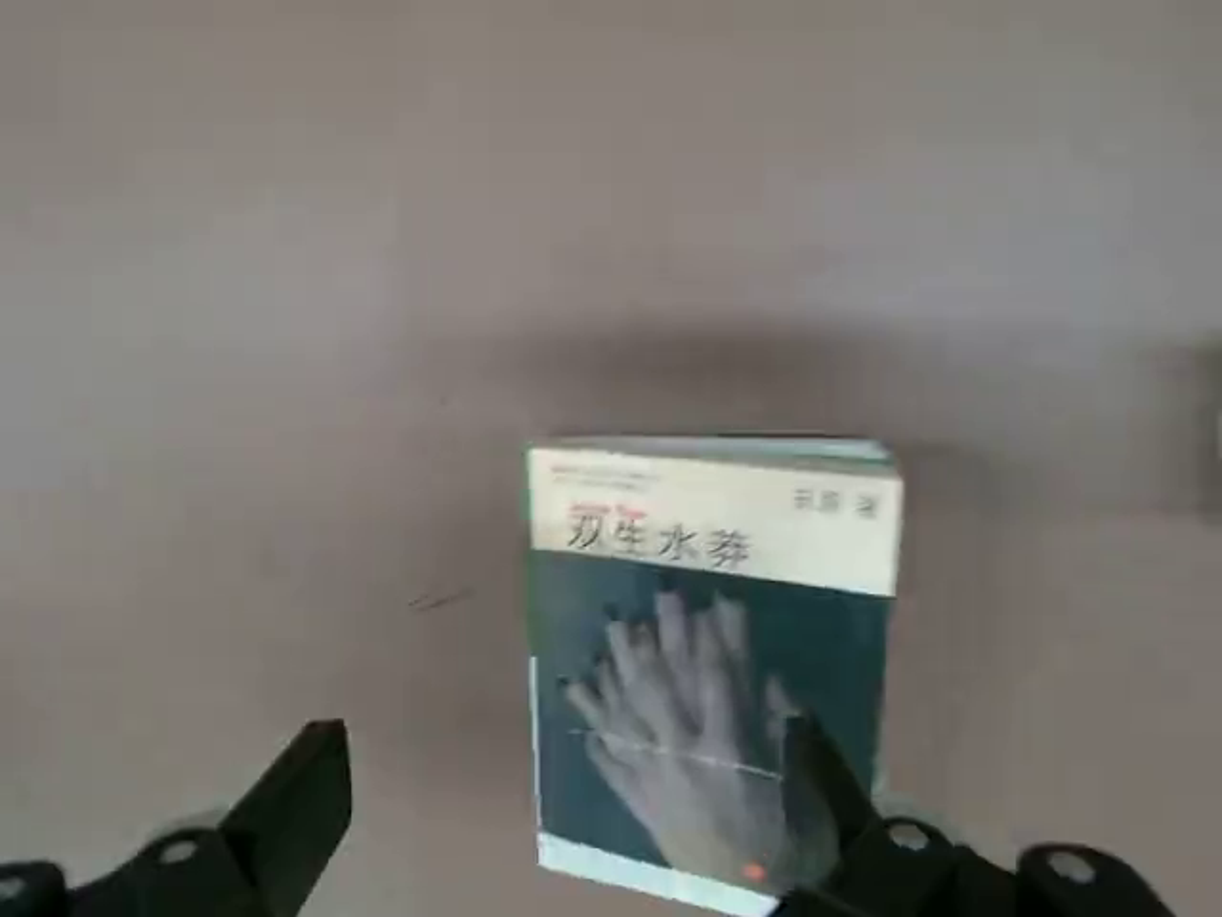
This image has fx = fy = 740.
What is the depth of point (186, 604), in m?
0.507
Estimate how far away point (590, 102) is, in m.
0.366
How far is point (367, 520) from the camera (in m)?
0.450
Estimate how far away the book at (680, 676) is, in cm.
35.9
